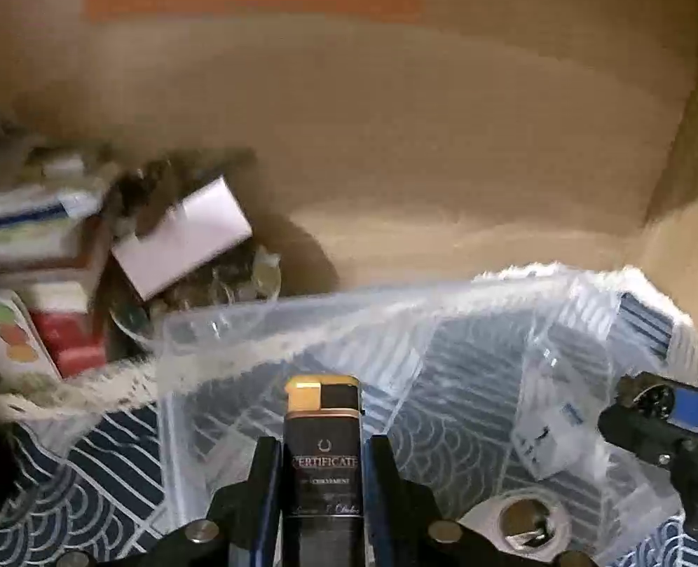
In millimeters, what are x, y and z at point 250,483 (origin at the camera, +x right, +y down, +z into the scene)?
(-23, 46, 90)

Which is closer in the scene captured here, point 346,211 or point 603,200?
point 346,211

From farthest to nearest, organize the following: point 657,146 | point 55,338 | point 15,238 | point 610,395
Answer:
point 657,146, point 610,395, point 55,338, point 15,238

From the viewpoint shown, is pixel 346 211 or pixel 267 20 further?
pixel 346 211

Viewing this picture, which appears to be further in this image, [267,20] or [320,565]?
[267,20]

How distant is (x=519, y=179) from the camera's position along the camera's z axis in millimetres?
341

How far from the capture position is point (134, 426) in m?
0.196

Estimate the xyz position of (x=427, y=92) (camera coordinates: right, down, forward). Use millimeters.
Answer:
(55, -134, 276)

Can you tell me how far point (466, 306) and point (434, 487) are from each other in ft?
0.492

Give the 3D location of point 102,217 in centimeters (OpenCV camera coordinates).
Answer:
(-12.3, -3.7, 19.1)

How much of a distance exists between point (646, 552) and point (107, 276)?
0.353 metres

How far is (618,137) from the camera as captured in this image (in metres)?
0.334

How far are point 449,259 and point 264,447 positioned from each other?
0.297 m

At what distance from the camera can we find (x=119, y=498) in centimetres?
16.6

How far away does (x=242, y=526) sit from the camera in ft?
0.246

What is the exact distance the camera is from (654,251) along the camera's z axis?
0.393 metres

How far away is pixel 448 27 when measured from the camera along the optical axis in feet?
0.814

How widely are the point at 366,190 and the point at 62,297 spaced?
21.7 cm

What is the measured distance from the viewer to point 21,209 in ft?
0.477

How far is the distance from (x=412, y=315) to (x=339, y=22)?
19.8cm

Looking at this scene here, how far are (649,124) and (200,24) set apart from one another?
0.399 meters

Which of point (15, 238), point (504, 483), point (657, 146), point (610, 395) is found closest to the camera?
point (15, 238)

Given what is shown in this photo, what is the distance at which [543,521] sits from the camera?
0.159 meters
